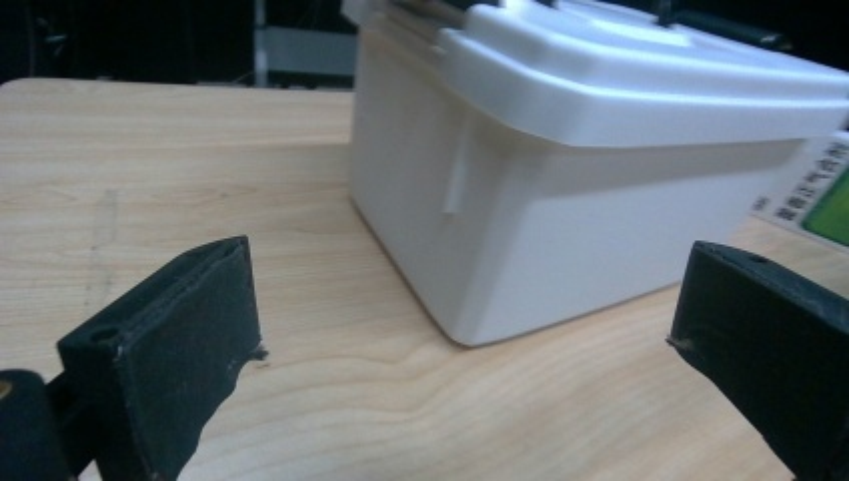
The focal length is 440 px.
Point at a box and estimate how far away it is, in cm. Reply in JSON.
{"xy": [575, 133], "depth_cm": 13.6}
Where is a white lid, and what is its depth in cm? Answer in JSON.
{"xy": [593, 79], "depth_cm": 13.2}
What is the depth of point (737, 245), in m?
0.377
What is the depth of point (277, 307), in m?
0.216
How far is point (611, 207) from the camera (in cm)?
18.8
